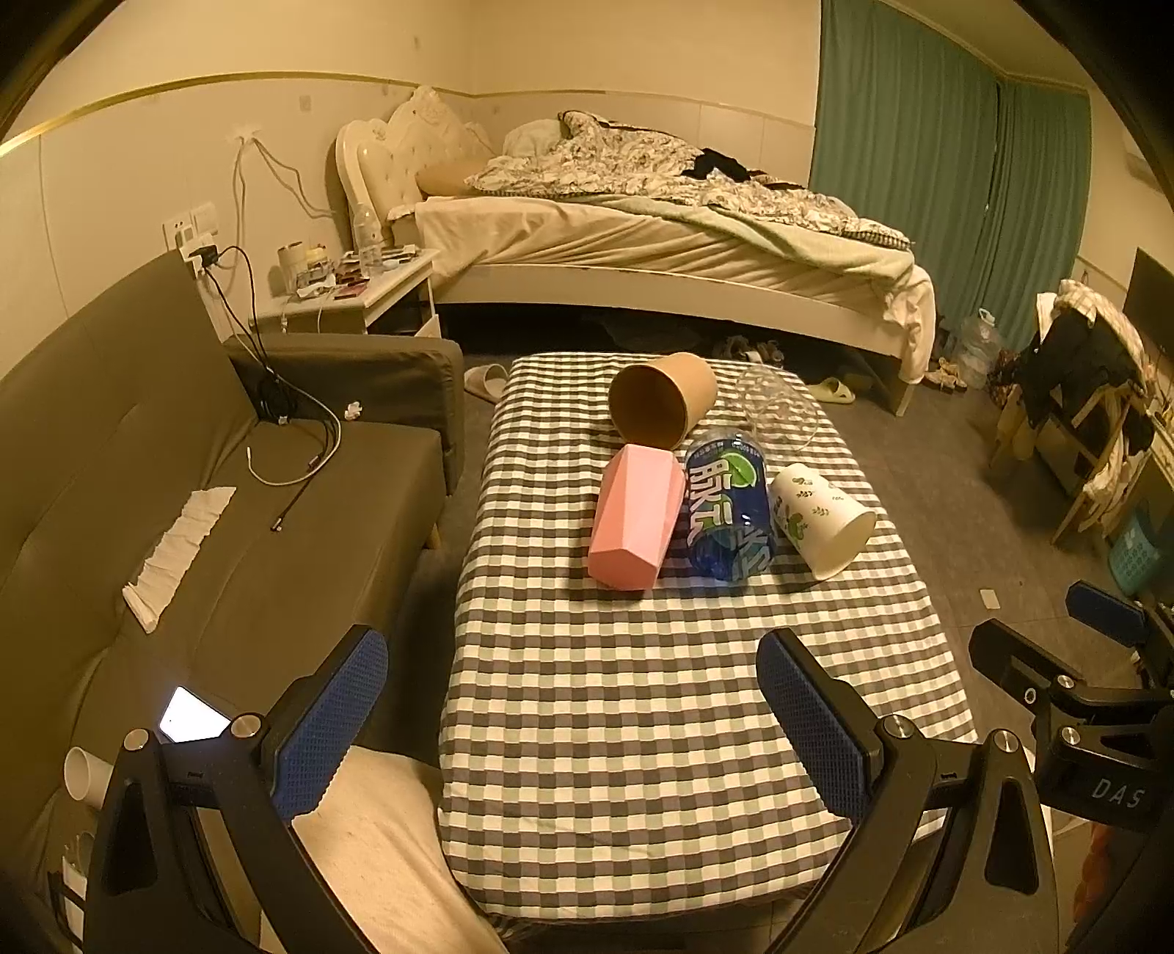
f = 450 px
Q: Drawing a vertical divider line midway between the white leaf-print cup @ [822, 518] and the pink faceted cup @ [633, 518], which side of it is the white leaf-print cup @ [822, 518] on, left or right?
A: right
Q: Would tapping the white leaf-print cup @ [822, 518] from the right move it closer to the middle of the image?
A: yes
